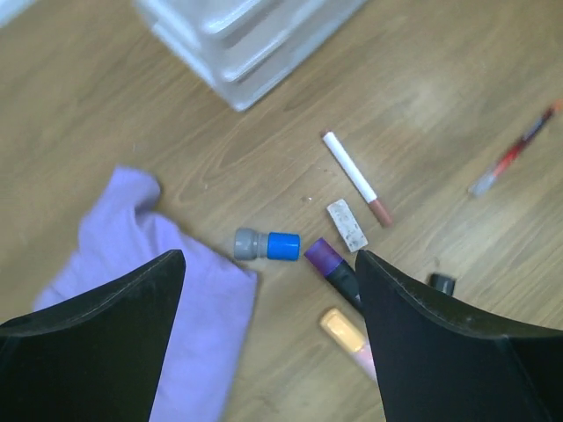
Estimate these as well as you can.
Any idea how far the orange highlighter at [346, 329] is from the purple marker at [334, 268]? -> 60 millimetres
Any idea how far the spot at pixel [347, 398] is from the blue-capped stub at [267, 244]? -> 175 millimetres
Any idea how far the spot at pixel [355, 145] is from the spot at pixel [430, 185]? -> 91 millimetres
Any idea how far the spot at pixel [76, 221] is from the spot at pixel [237, 170]? -> 186 millimetres
